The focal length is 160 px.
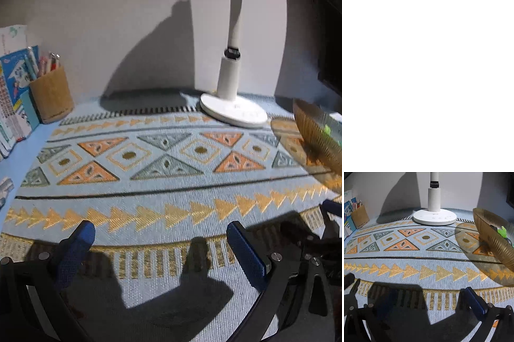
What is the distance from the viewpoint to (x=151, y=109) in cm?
31.0

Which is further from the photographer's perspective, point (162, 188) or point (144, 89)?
point (144, 89)

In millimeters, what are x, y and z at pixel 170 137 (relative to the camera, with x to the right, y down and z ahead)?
(0, -51, 241)

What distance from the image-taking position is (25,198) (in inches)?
5.79

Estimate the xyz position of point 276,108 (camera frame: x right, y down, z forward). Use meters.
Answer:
(0.316, -0.185, 0.382)

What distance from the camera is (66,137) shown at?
9.52 inches

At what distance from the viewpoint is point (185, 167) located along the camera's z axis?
19.8 cm

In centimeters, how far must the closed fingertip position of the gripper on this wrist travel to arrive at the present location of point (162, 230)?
1.8

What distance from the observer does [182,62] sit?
0.327 meters

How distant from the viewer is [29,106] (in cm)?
24.3

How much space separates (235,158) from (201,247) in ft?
0.446

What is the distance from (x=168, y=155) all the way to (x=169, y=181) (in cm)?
4.5

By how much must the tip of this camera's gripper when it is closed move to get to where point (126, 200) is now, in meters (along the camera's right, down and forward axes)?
(-0.036, -0.009, 0.032)

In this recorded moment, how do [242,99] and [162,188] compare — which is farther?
[242,99]

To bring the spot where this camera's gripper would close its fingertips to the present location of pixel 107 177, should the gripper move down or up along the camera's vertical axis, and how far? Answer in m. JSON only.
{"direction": "up", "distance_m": 0.031}

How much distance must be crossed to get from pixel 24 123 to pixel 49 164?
17.3 centimetres

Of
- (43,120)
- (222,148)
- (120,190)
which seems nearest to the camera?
(120,190)

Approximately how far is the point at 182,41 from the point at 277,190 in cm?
35.9

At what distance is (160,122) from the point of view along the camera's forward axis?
274 millimetres

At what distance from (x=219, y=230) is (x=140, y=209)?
7.9cm

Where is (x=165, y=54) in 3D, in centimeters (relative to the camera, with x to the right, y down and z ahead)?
(-0.6, -27.2, 30.9)

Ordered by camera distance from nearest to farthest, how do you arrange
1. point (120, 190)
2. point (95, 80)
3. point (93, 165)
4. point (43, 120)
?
point (120, 190) < point (93, 165) < point (43, 120) < point (95, 80)

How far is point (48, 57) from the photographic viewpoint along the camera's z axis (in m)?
0.202

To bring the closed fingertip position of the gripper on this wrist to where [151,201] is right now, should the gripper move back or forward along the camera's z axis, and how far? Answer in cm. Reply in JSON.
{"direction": "forward", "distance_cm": 3.1}

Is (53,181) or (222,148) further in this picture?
(222,148)

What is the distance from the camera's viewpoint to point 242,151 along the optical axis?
228 mm

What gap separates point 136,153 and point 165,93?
9.27 inches
